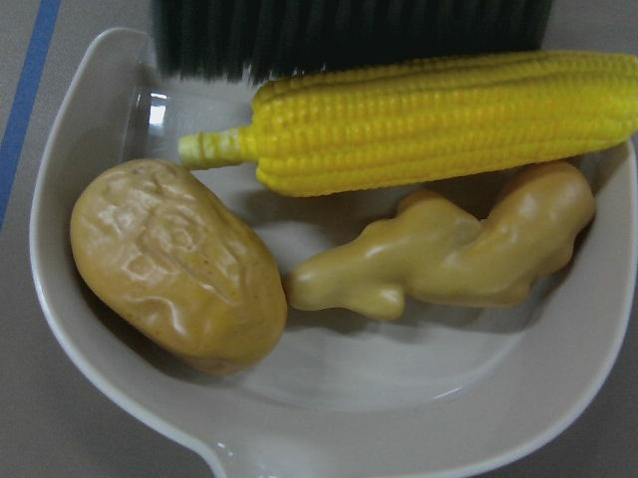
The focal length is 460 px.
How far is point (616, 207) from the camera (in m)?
0.182
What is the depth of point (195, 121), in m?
0.221
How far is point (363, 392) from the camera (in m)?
0.197
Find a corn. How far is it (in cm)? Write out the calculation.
Pixel: (433, 119)
Endpoints: (403, 62), (418, 181)
Span in the image = sqrt((418 - 403)^2 + (181 - 62)^2) = 120 px
Physical span: about 4.6 cm
Depth = focal length * physical span / span in the image = 460 * 4.6 / 120 = 17.6 cm
